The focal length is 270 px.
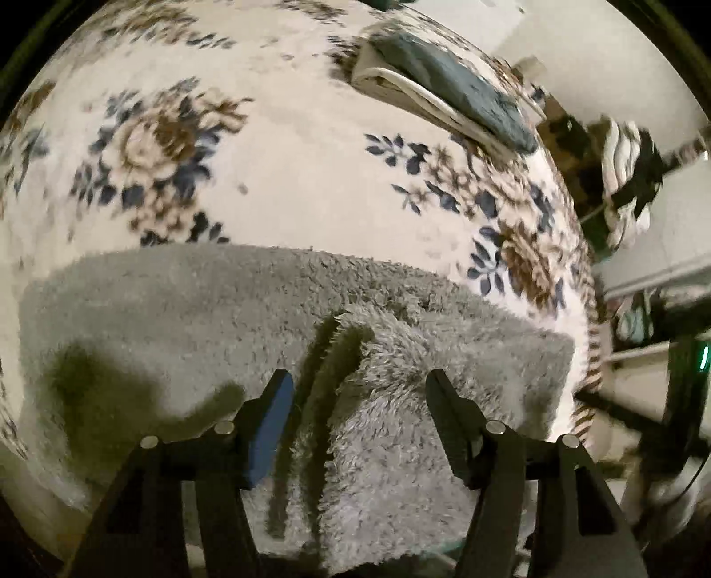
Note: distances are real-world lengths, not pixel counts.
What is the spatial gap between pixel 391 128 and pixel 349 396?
293 mm

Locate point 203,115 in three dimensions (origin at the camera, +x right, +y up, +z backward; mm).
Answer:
(-145, 175, -182)

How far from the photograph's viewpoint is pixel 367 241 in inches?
8.87

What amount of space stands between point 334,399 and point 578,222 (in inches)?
27.69

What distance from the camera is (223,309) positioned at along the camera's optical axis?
0.159 metres

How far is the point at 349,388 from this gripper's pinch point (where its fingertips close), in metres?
0.031

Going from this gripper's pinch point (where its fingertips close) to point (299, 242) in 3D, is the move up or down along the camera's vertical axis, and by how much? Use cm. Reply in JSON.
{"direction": "up", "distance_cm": 7.9}

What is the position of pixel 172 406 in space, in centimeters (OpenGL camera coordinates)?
(-11.5, -6.5, -13.1)

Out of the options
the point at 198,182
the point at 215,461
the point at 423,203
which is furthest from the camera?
the point at 423,203

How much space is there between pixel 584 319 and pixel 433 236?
1.350 feet

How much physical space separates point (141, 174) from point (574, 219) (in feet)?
2.555

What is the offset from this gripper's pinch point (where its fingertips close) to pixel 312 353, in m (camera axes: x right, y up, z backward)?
(-0.028, 0.000, -0.044)

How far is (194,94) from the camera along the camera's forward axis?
0.588 ft

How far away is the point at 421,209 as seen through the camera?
26.0 cm

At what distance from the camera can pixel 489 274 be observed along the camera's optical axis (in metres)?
0.282

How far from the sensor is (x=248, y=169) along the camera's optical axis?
191mm

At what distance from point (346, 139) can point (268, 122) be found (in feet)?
0.269

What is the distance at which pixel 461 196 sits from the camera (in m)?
0.296

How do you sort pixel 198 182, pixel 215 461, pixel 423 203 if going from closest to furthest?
pixel 215 461, pixel 198 182, pixel 423 203

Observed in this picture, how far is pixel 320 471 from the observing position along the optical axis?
15.2cm

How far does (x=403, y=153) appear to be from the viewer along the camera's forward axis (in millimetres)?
272

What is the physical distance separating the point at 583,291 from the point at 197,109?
2.261 ft

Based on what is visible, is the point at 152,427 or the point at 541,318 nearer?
the point at 152,427

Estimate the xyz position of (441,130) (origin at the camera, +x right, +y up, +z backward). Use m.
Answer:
(0.120, 0.239, -0.314)

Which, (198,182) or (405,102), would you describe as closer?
(198,182)

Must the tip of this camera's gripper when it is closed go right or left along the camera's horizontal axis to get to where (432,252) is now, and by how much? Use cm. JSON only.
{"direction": "right", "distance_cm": 7.3}
